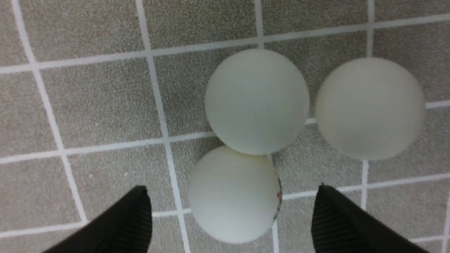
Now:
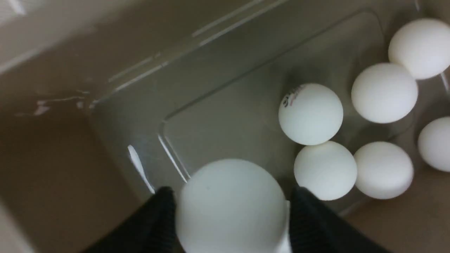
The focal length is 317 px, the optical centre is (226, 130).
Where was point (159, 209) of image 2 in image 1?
on the gripper
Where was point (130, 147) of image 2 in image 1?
out of view
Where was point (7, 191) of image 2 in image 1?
out of view
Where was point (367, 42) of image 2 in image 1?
out of view
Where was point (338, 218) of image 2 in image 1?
on the gripper
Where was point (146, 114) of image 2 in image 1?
out of view
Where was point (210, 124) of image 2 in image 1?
out of view
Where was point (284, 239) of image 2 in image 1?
moved
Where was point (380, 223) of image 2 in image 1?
out of view
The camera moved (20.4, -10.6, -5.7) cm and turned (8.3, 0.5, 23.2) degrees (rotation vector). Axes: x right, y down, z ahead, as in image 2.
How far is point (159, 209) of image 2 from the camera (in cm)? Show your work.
In image 1: it moves with the camera, so can't triangulate
Depth by eye ≈ 9.6 cm
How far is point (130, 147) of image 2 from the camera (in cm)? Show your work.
In image 1: out of view, so can't triangulate
Depth by eye ≈ 20.3 cm
